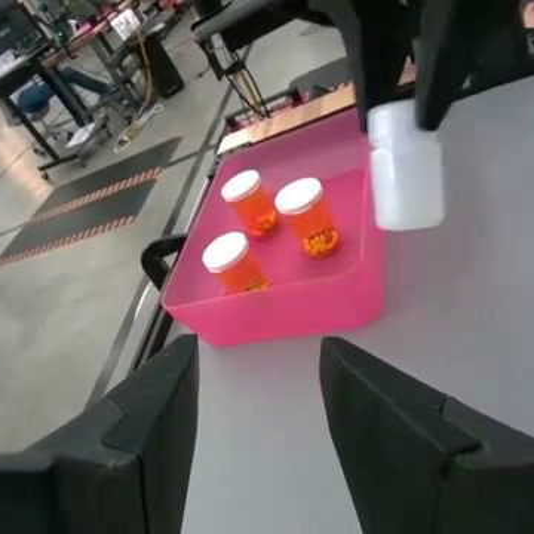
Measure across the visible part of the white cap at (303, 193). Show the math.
Real size ≈ 4.5 cm
Opposite edges: (276, 208), (321, 185)
Apparent size = √((321 - 276)² + (208 - 185)²) = 51 px
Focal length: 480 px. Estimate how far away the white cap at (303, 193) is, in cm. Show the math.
Depth = focal length × real size / apparent size = 480 × 4.5 / 51 = 42.4 cm
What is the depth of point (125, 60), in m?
4.055
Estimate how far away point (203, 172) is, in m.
2.798
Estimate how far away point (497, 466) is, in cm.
5.1
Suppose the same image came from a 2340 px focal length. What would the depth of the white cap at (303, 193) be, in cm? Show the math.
Depth = focal length × real size / apparent size = 2340 × 4.5 / 51 = 206.5 cm
